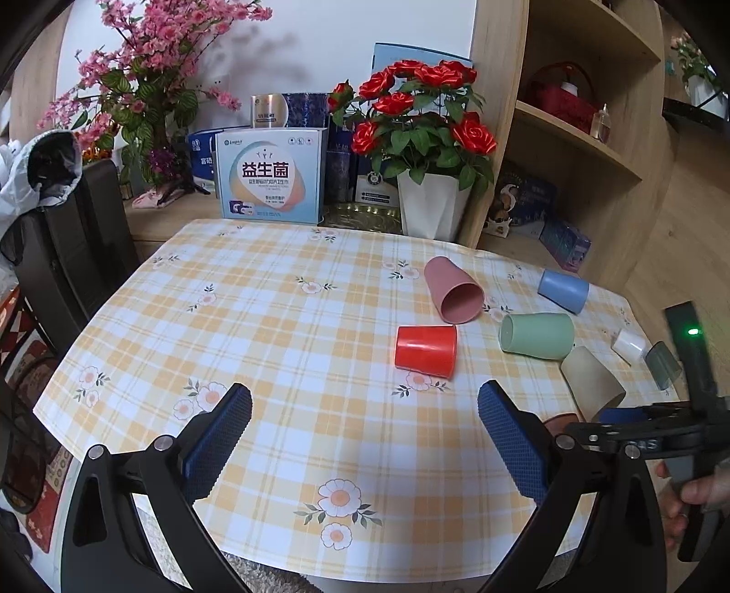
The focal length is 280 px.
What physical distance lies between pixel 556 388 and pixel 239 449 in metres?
0.42

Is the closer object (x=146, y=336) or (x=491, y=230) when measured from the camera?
(x=146, y=336)

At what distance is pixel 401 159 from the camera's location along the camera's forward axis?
0.49 m

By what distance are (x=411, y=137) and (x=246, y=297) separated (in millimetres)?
359

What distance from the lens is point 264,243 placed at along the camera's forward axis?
1.742 feet

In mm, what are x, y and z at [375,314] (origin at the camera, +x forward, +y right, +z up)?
(408, 17, -16)

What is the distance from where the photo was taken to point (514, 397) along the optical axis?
1.029 feet

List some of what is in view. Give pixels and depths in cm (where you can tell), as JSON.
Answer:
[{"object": "red rose pot", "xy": [424, 137], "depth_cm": 38.3}, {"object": "dark chair", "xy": [78, 247]}, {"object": "red cup", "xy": [427, 351], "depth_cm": 30.0}, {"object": "checked tablecloth", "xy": [283, 347], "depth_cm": 34.1}, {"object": "blue-white box", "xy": [272, 176], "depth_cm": 60.1}]

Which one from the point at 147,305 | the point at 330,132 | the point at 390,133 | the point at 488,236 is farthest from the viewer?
the point at 488,236

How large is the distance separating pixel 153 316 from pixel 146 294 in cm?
6.8

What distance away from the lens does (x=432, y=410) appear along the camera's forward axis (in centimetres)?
29.5

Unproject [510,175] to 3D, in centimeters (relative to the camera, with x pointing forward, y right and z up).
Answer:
(64.5, 40.7, 35.2)

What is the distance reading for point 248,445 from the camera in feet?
0.78

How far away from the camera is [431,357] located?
298mm

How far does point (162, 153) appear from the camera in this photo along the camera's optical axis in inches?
27.06

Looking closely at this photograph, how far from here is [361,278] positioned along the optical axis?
1.551ft

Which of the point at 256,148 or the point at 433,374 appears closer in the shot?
the point at 433,374

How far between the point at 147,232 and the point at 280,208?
0.42 m
